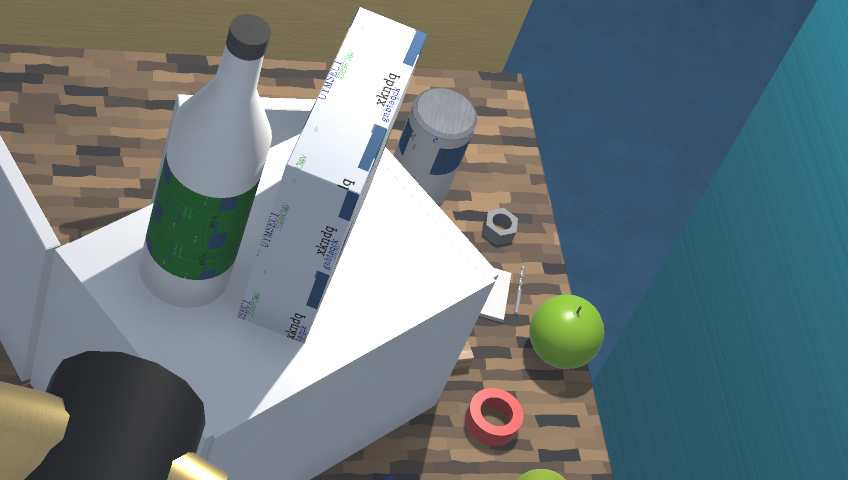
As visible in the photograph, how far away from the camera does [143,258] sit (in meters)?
1.66

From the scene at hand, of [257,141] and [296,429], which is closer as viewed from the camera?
[257,141]

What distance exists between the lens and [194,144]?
1.52 m

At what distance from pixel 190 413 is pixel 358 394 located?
17.00 inches

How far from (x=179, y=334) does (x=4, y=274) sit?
0.22m

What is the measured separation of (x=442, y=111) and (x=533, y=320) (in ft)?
0.73

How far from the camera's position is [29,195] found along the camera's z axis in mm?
1697

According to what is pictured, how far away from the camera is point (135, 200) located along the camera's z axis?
6.503 ft

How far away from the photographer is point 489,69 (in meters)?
2.31

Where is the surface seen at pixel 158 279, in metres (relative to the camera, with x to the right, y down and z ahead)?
(-0.216, 0.032, 1.651)

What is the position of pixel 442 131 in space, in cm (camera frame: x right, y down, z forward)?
(1.8, -10.6, 197.2)

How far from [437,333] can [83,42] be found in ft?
2.05

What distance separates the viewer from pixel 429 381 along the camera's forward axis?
1.86 metres

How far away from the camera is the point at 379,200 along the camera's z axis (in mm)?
1789

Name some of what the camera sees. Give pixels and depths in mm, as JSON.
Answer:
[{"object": "can", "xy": [436, 139], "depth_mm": 1974}, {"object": "bottle", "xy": [210, 176], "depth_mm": 1533}]

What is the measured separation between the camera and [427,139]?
1.98 metres

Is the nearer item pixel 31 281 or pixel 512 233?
pixel 31 281

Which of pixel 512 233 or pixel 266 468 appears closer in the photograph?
pixel 266 468
